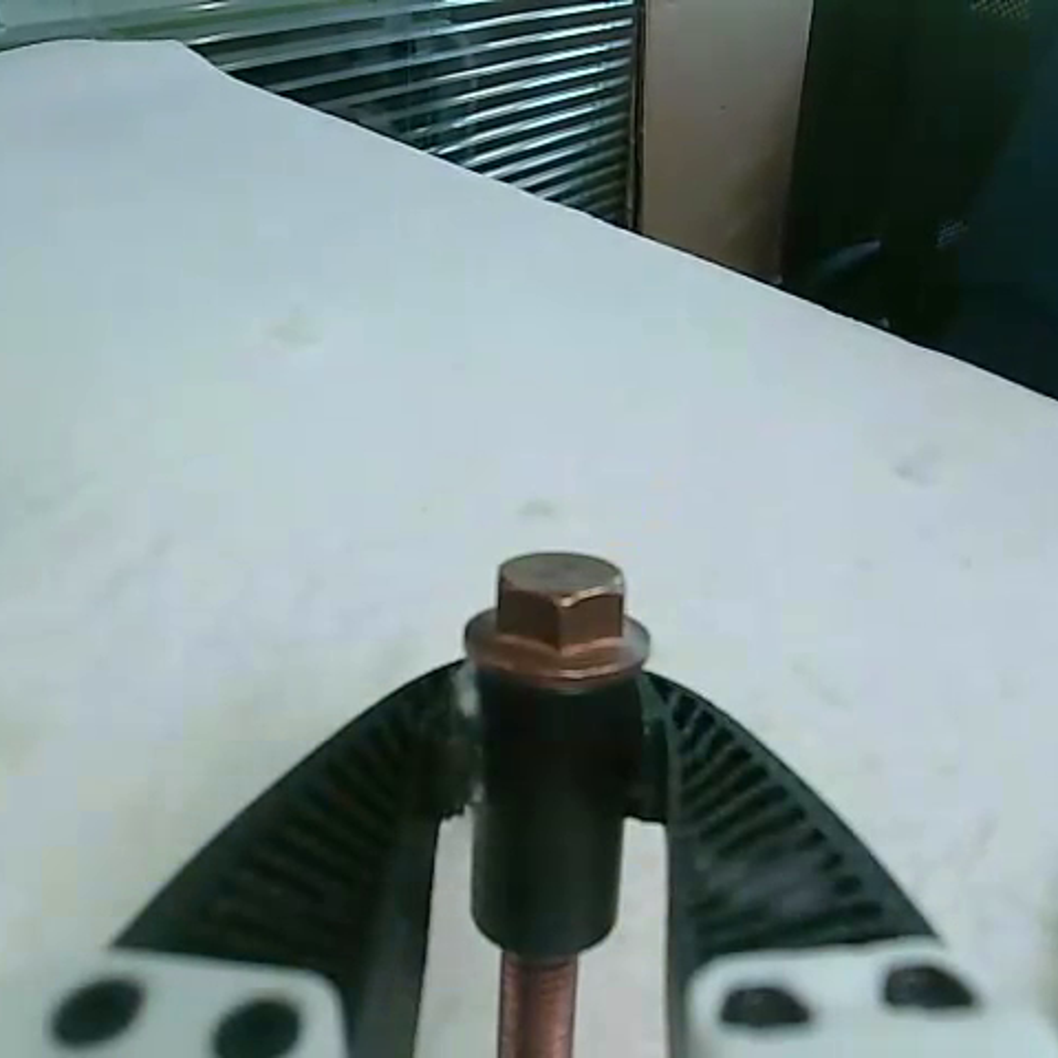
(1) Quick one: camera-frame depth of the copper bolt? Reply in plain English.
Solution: It's 11.5 centimeters away.
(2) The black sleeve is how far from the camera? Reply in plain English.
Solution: About 12.0 centimeters from the camera.
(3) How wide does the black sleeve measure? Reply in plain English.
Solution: 1.8 centimeters
